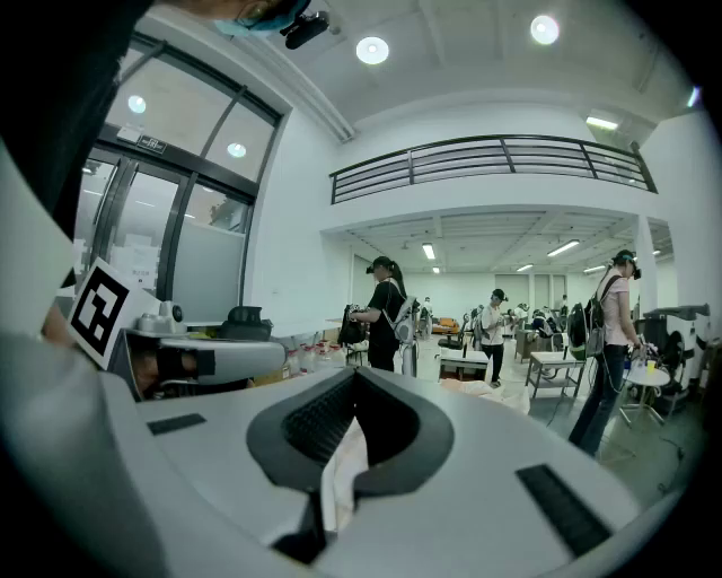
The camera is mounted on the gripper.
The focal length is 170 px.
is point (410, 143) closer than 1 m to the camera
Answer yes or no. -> no
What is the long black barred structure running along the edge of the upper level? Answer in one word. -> Railing
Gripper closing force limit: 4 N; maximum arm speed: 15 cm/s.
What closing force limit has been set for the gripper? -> The gripper's closing force limit is 4 N.
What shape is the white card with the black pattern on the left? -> The card is square.
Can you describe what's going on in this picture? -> Several people wearing headgear, some with backpacks, are standing at work areas in a large white room with a railed balcony above, seen past a grey device in the foreground.
